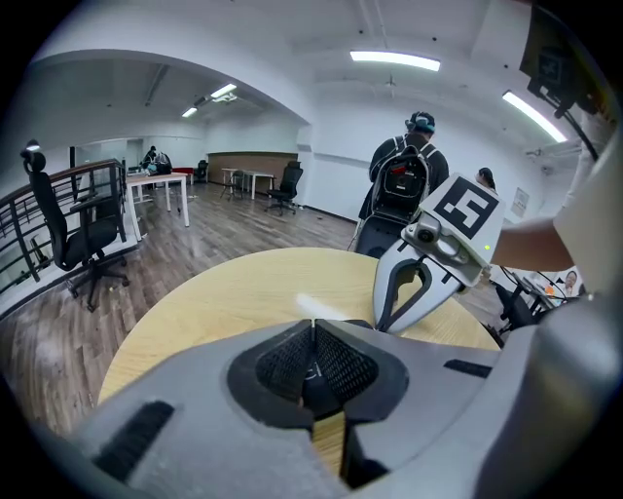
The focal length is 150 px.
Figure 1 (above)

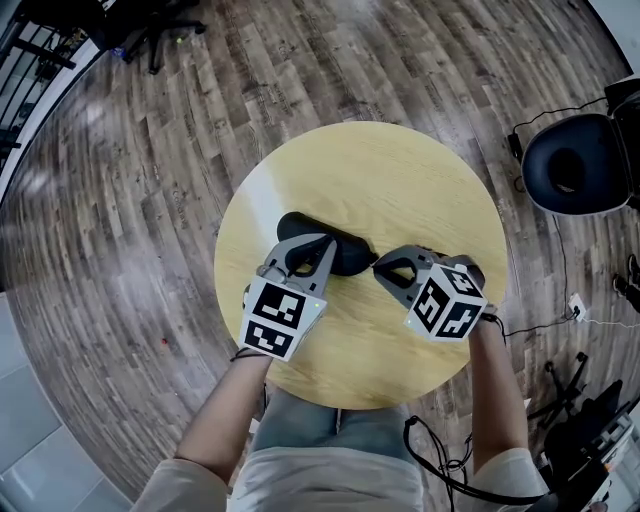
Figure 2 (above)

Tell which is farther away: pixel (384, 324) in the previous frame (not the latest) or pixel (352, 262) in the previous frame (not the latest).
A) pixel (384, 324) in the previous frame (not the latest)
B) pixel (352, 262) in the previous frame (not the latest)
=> B) pixel (352, 262) in the previous frame (not the latest)
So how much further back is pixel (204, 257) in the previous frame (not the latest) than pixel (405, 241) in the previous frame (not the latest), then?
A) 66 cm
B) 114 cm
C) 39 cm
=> B) 114 cm
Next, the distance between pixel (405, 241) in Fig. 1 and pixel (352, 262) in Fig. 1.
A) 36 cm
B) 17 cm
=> B) 17 cm
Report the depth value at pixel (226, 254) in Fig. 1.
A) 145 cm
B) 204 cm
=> A) 145 cm
